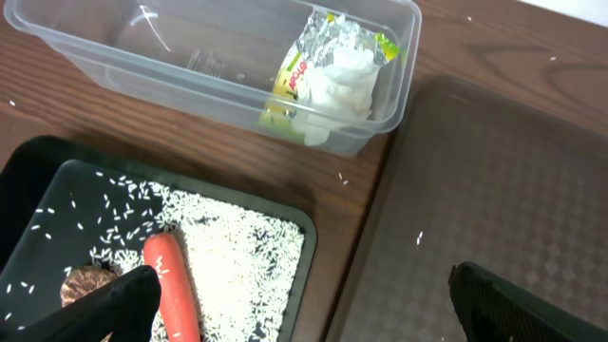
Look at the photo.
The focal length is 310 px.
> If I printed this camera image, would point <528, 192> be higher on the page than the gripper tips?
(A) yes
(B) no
A
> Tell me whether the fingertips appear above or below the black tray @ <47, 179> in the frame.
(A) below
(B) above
A
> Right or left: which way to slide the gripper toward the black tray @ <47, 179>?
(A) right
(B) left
B
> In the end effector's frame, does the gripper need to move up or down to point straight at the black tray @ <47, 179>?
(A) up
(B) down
B
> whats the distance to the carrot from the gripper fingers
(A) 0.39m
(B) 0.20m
B
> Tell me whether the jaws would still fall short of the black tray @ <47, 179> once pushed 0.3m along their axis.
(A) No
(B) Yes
A
